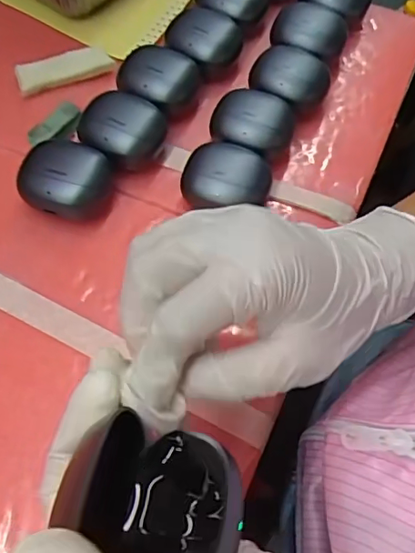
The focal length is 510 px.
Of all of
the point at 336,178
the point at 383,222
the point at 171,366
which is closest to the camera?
the point at 171,366

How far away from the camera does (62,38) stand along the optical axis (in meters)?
0.424

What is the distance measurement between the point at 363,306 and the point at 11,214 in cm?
24.7

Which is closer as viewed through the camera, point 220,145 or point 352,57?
point 220,145

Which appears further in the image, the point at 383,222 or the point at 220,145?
the point at 220,145

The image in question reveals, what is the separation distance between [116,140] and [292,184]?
12.3cm

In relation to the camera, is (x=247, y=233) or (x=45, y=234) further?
(x=45, y=234)

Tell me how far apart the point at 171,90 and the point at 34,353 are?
19.9cm

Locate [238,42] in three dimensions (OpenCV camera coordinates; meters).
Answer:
(0.024, -0.175, 0.401)

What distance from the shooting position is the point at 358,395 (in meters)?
0.249

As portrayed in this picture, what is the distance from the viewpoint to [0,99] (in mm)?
392

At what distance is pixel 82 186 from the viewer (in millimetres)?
325

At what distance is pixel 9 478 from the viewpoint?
270 mm

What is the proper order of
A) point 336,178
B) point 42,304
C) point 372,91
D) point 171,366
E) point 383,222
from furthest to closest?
point 372,91 → point 336,178 → point 42,304 → point 383,222 → point 171,366

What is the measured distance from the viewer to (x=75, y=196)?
326mm

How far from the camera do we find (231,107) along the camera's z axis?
359 millimetres

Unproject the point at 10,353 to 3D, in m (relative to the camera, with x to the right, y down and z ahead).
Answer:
(-0.114, 0.045, 0.300)

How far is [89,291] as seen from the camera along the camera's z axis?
0.321 metres

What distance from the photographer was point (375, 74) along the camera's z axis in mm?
420

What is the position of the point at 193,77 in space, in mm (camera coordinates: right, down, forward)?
(-10, -140, 377)

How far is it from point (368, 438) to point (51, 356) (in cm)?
18.4

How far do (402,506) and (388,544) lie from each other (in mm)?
16

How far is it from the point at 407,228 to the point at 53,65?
28.6cm
